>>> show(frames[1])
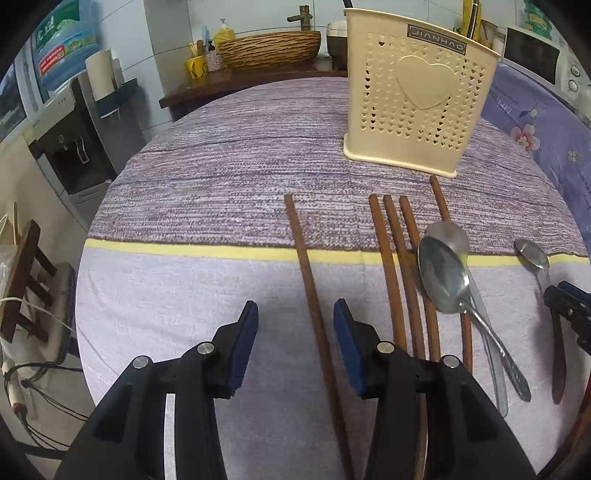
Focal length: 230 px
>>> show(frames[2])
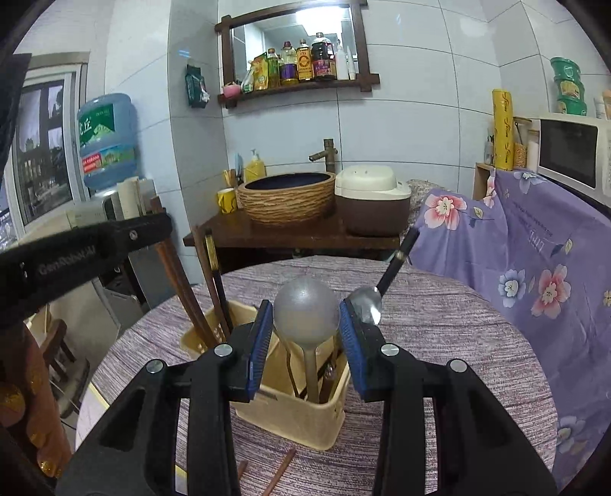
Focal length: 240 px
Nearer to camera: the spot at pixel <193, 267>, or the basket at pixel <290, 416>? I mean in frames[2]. basket at pixel <290, 416>
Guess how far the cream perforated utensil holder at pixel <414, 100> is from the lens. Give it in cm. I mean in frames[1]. 14.7
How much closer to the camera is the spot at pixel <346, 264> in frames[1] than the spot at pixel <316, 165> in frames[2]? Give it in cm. 94.2
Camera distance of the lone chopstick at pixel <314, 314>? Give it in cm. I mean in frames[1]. 13.0
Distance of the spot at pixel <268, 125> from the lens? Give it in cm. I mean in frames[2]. 103.7
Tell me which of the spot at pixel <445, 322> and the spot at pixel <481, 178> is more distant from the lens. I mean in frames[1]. spot at pixel <481, 178>
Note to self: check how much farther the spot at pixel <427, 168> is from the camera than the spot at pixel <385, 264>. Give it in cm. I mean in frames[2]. 44.5
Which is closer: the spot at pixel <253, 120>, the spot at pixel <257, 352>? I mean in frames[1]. spot at pixel <257, 352>
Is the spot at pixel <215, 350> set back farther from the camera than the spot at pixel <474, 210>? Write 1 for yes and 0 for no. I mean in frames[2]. 0
